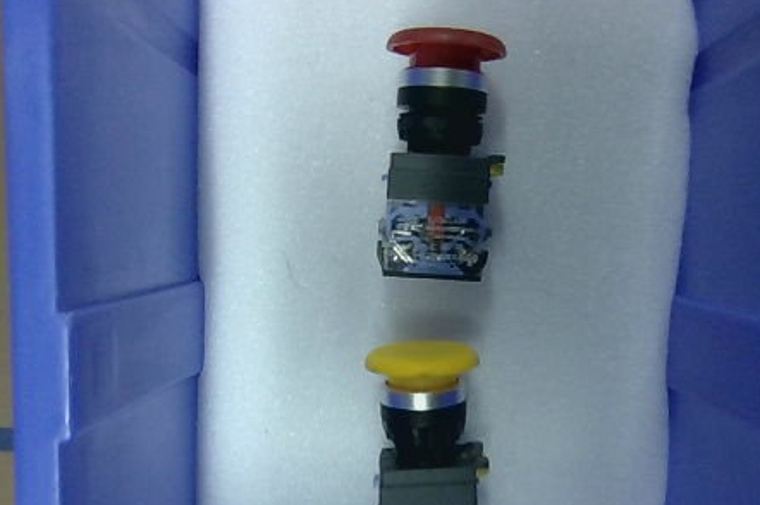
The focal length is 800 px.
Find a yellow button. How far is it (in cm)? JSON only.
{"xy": [420, 363], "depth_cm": 25.9}
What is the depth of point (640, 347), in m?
0.286
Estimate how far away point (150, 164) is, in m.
0.237
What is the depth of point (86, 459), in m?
0.201
